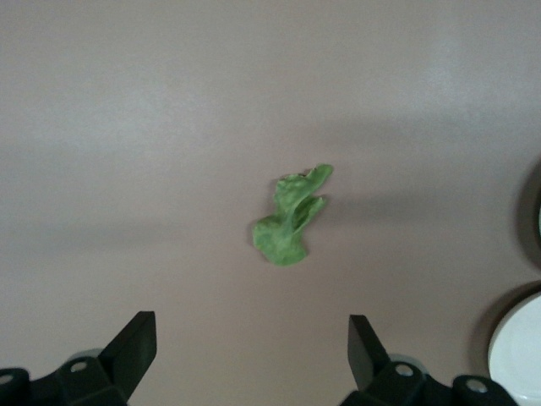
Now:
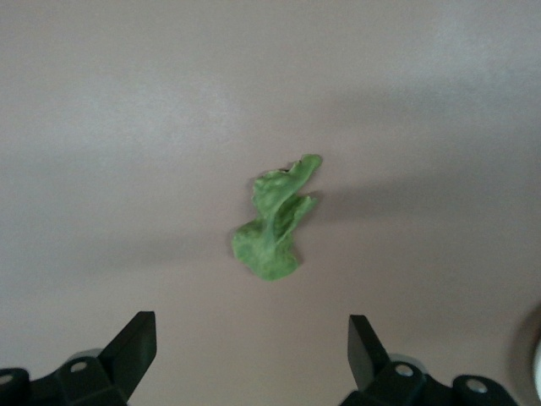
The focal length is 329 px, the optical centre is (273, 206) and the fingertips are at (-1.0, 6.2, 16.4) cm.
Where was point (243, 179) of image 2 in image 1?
[266, 180]
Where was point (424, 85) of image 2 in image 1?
[418, 117]
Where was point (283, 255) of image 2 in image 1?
[296, 245]
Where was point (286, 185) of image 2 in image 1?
[304, 187]
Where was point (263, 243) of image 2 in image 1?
[282, 232]
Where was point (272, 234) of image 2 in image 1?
[291, 225]
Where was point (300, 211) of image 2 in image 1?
[313, 209]
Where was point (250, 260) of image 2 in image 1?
[267, 247]
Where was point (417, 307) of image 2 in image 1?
[400, 298]
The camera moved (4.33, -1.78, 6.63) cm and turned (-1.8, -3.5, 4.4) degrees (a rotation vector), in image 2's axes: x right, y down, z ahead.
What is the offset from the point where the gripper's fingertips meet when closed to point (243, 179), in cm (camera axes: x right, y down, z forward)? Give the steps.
In image 1: (266, 180)
Lens distortion: small
Corrected for the turn = (266, 180) rotated by (1.8, 3.5, -4.4) degrees = (284, 169)
Disparity in x = 284 - 243 = 41 px
Pixels from centre = 284 - 273 = 11 px
Depth = (focal length · move right - pixels from centre · move ahead) / disparity = (329 · 4.33 - 11 · 6.63) / 41 = (1424.57 - 72.93) / 41 = 1351.64 / 41 = 33.0 cm
Right of the camera = (x - centre x) · depth / focal length = (243 - 273) · 33.0 / 329 = -3.0 cm
Down from the camera = (y - centre y) · depth / focal length = (179 - 206) · 33.0 / 329 = -2.7 cm
From the fingertips = (right, down, depth) - fingertips = (-3.0, -2.7, 33.0) - (-1.0, 6.2, 16.4) = (-2.0, -8.9, 16.6) cm
Between the fingers? no
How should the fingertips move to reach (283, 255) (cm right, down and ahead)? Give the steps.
In image 1: (296, 245)
Lens distortion: small
Corrected for the turn = (296, 245) rotated by (1.8, 3.5, -4.4) degrees = (319, 232)
Disparity in x = 319 - 283 = 36 px
Pixels from centre = 319 - 273 = 46 px
Depth = (focal length · move right - pixels from centre · move ahead) / disparity = (329 · 4.33 - 46 · 6.63) / 36 = (1424.57 - 304.98) / 36 = 1119.59 / 36 = 31.1 cm
Right of the camera = (x - centre x) · depth / focal length = (283 - 273) · 31.1 / 329 = 0.9 cm
Down from the camera = (y - centre y) · depth / focal length = (255 - 206) · 31.1 / 329 = 4.6 cm
From the fingertips = (right, down, depth) - fingertips = (0.9, 4.6, 31.1) - (-1.0, 6.2, 16.4) = (1.9, -1.6, 14.7) cm
Between the fingers? no
